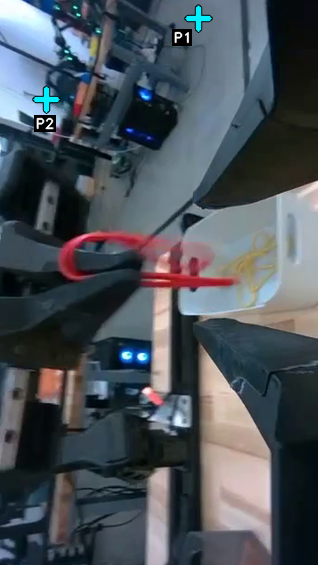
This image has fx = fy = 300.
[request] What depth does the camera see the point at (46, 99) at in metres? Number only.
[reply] 3.86
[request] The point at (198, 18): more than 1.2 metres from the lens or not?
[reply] yep
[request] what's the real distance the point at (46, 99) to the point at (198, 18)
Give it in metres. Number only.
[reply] 2.05
